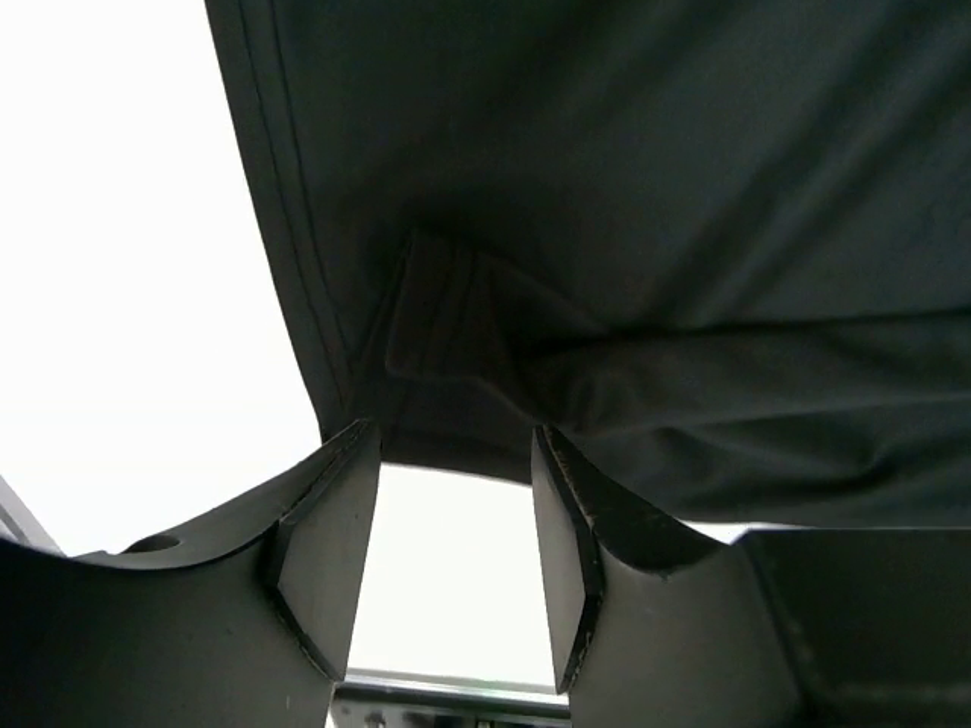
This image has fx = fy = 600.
Q1. Follow the gripper's pointing line: does it get within 1 inch of the black cloth at (x=665, y=231)? Reply YES or NO.
A1. NO.

Q2. Would moving the gripper 3 inches in its pointing direction leave it still before the black cloth at (x=665, y=231)? Reply YES or NO.
A2. NO.

